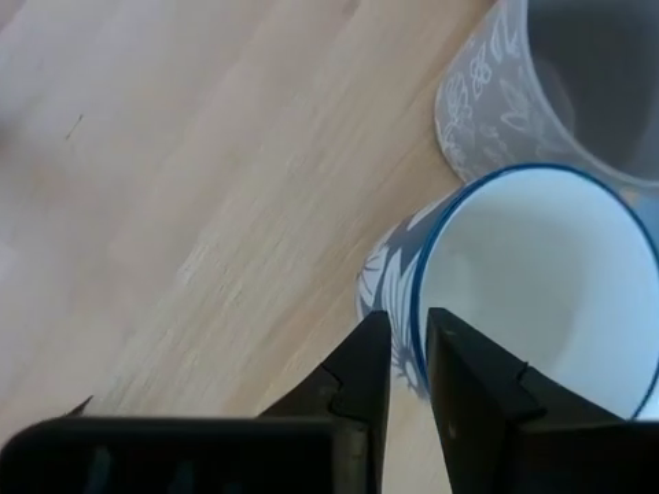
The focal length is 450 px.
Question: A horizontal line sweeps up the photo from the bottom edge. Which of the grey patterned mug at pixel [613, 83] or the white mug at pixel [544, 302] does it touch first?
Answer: The white mug

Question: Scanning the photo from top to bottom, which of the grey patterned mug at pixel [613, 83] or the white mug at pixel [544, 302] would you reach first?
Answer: The grey patterned mug

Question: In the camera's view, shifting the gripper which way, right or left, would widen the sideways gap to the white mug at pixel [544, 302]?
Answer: Left

